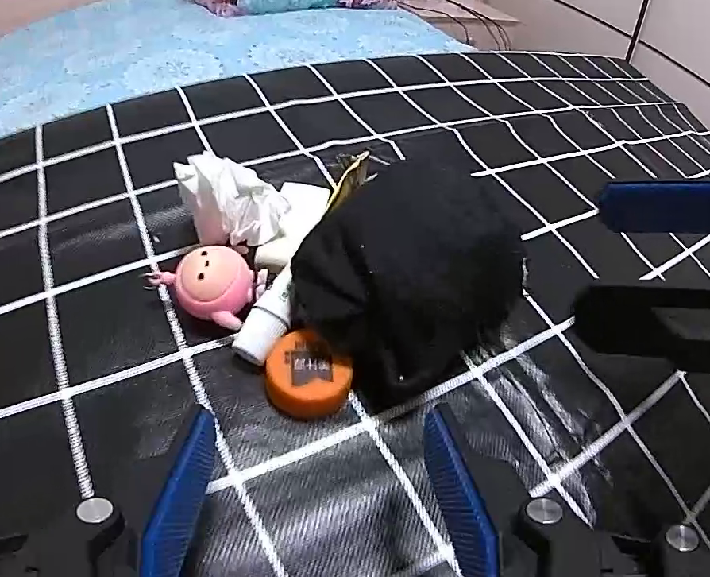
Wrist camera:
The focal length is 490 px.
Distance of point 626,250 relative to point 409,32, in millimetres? approximately 1240 mm
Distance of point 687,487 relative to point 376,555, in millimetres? approximately 135 mm
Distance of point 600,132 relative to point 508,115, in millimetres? approximately 84 mm
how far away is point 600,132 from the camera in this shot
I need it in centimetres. approximately 34.1 cm
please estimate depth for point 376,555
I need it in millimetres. approximately 133 mm
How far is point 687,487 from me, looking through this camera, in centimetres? approximately 15.6 cm
